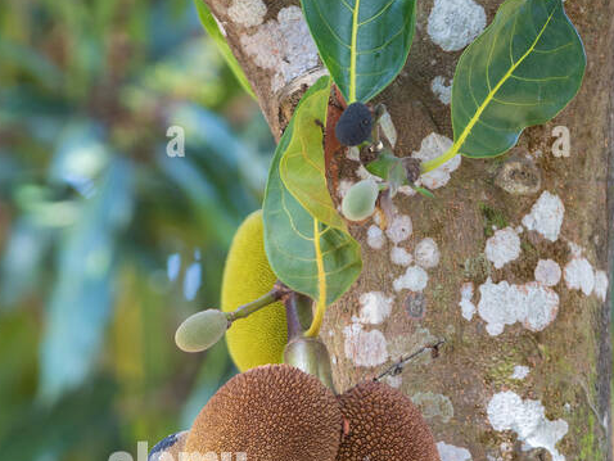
Q: Figure out whether point (316, 425) or the small unripe fruit at (252, 288) is nearer the camera.
A: It's point (316, 425).
Q: Depth of the sunlit leaf at (514, 75) from the viewer?
A: Approximately 1.22 m.
Q: Camera distance of point (542, 367)?
A: Depth: 1.31 m.
Q: How far is it from the sunlit leaf at (514, 75) over to the small unripe fruit at (252, 288)?
A: About 0.22 m, straight-line.
